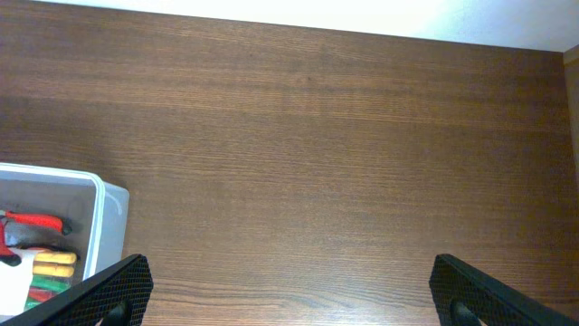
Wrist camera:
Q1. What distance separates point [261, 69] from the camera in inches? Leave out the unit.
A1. 17.9

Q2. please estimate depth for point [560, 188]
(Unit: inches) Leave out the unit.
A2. 18.7

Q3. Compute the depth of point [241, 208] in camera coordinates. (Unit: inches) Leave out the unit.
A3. 16.4

